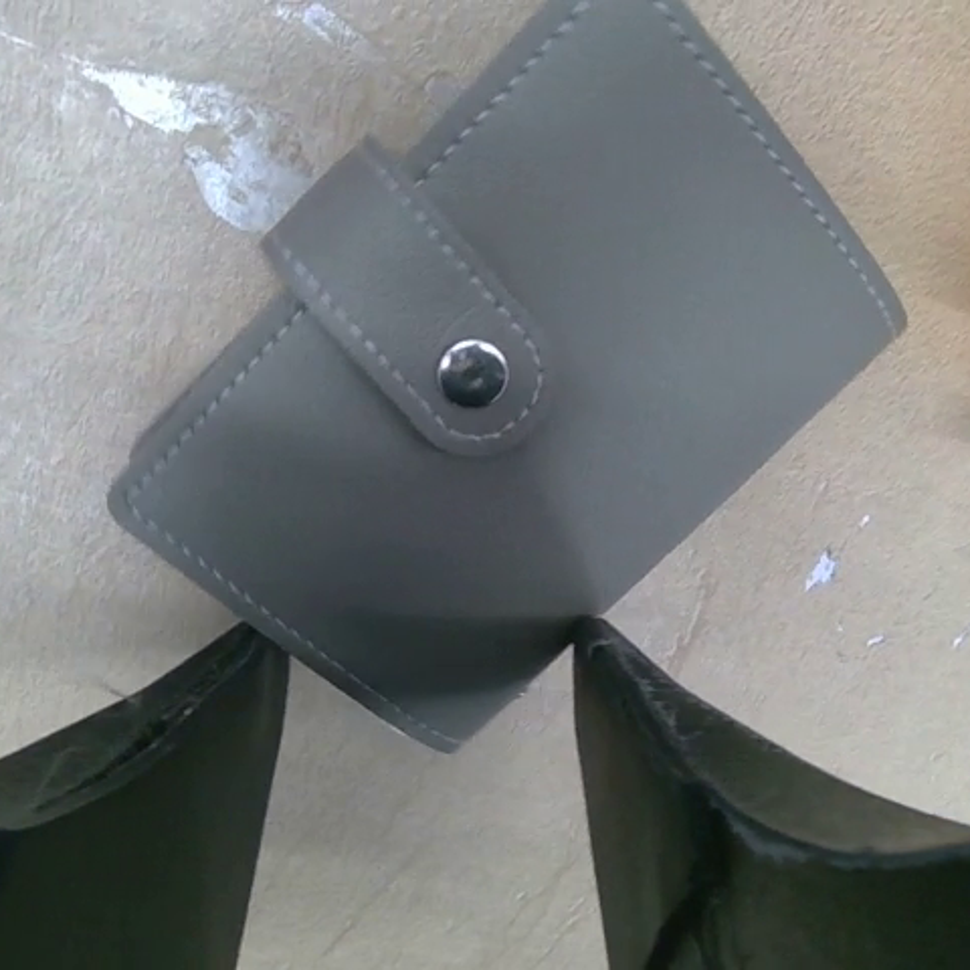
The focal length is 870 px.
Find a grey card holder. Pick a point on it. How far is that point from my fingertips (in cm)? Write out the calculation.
Where the fingertips would meet: at (426, 640), depth ≈ 14.8 cm
Grey card holder: at (587, 304), depth ≈ 11.9 cm
Forward = object depth - fingertip depth = 11.9 - 14.8 = -2.9 cm
Right of the fingertips ≈ 2.4 cm
Down from the fingertips ≈ -5.1 cm
Distance = √(forward² + right² + down²) = √((-2.9)² + 2.4² + (-5.1)²) = 6.3 cm
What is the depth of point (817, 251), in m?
0.125
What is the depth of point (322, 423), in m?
0.119
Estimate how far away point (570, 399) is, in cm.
12.4
